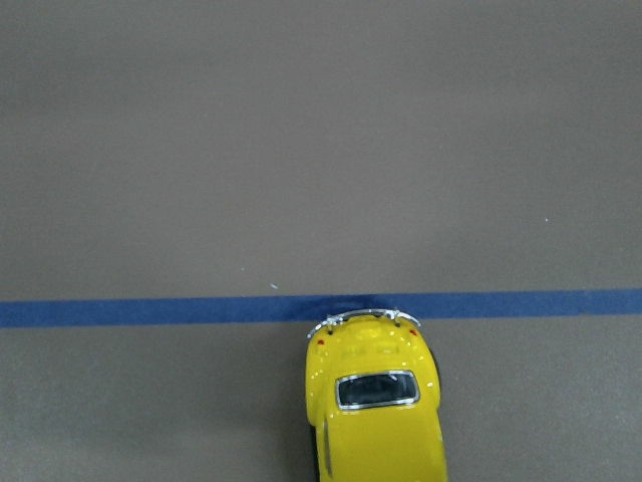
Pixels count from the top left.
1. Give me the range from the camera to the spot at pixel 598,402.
181 mm
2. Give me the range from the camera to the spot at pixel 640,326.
184 mm
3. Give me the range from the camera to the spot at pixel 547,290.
186 mm
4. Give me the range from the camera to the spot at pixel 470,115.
192 mm
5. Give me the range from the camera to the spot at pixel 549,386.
182 mm
